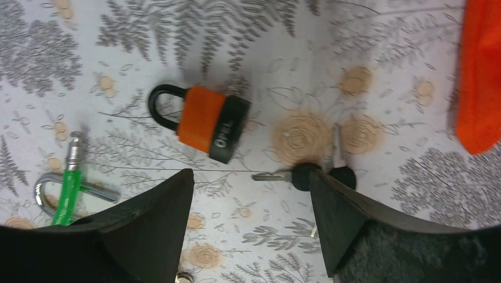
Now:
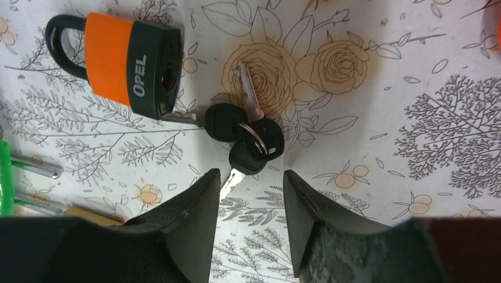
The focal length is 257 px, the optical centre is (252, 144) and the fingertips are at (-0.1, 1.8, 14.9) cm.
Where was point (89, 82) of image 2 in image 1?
[177, 132]
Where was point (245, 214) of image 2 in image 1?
[273, 240]
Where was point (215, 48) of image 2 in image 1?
[272, 116]
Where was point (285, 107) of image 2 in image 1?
[316, 160]
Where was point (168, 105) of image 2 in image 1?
[233, 153]
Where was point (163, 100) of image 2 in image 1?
[233, 150]
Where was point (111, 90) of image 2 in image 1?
[196, 141]
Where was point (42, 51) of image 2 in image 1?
[135, 104]
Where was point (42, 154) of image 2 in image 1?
[105, 181]
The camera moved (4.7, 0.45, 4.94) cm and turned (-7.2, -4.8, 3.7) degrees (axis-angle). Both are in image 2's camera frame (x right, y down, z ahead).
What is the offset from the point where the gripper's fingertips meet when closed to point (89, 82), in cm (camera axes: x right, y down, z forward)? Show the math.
Match in image 1: (177, 132)
Lens distortion: small
With the camera's turn undone = (177, 132) rotated by (7.2, 4.8, -3.7) degrees = (197, 104)
Disparity in x = 197 - 89 = 108 px
Pixels from centre = 197 - 252 = -55 px
Depth = (focal length × move right - pixels from centre × move ahead) / disparity = (257 × 4.7 - (-55) × 4.94) / 108 = (1207.9 - (-271.7)) / 108 = 1479.6 / 108 = 13.7 cm
Right of the camera = (x - centre x) × depth / focal length = (89 - 252) × 13.7 / 257 = -8.7 cm
Down from the camera = (y - centre y) × depth / focal length = (82 - 144) × 13.7 / 257 = -3.3 cm
Offset = (right, down, depth) - fingertips = (-8.7, -3.3, 13.7) - (-0.1, 1.8, 14.9) = (-8.6, -5.1, -1.2) cm
Would closing now pinch that exact spot? no
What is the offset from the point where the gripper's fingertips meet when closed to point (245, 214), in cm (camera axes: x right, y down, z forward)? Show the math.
Match in image 1: (273, 240)
Lens distortion: small
With the camera's turn undone = (273, 240) rotated by (7.2, 4.8, -3.7) degrees = (299, 203)
Disparity in x = 299 - 245 = 54 px
Pixels from centre = 299 - 252 = 47 px
Depth = (focal length × move right - pixels from centre × move ahead) / disparity = (257 × 4.7 - 47 × 4.94) / 54 = (1207.9 - 232.18) / 54 = 975.72 / 54 = 18.1 cm
Right of the camera = (x - centre x) × depth / focal length = (245 - 252) × 18.1 / 257 = -0.5 cm
Down from the camera = (y - centre y) × depth / focal length = (214 - 144) × 18.1 / 257 = 4.9 cm
Offset = (right, down, depth) - fingertips = (-0.5, 4.9, 18.1) - (-0.1, 1.8, 14.9) = (-0.4, 3.1, 3.2) cm
Would closing now pinch that exact spot? no
